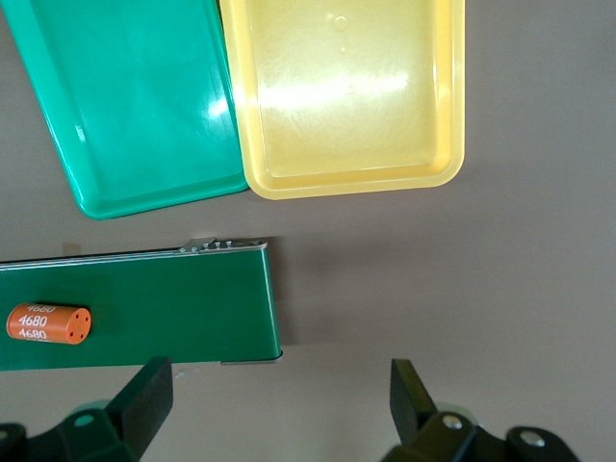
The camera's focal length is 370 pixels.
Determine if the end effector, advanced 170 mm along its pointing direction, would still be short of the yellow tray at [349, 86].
yes
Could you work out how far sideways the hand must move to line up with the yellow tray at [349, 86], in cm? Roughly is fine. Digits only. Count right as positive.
+6
